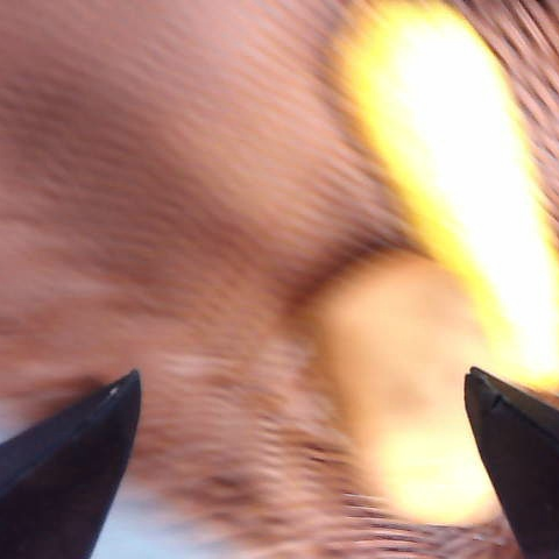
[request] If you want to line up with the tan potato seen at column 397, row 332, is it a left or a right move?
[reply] Right.
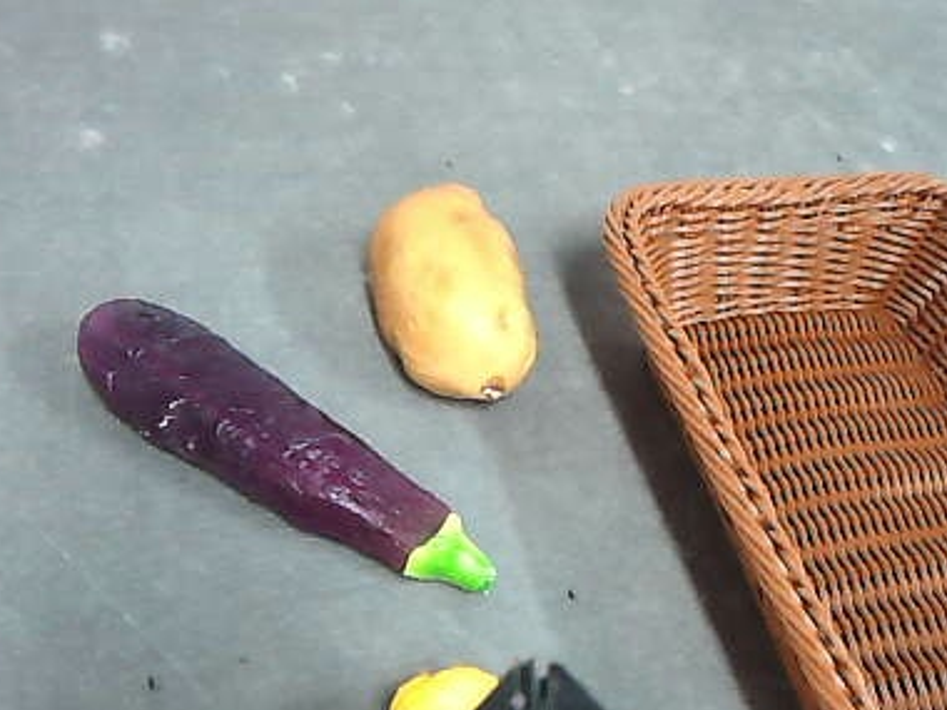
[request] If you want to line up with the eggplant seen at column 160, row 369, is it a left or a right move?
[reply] Left.
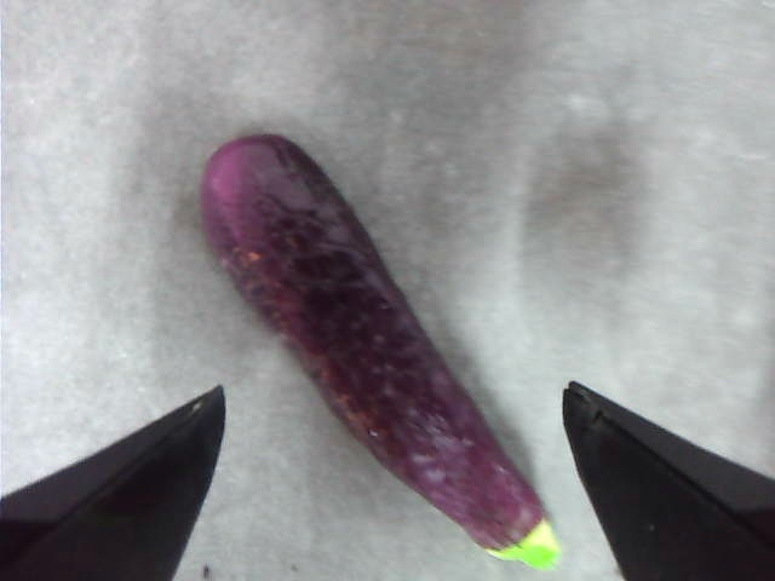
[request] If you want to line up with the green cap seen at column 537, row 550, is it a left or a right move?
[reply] Right.
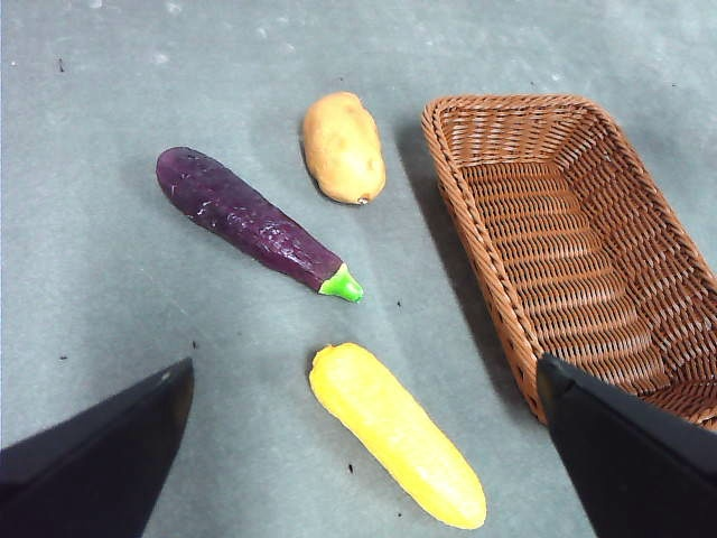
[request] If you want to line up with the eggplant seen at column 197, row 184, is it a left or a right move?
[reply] Left.
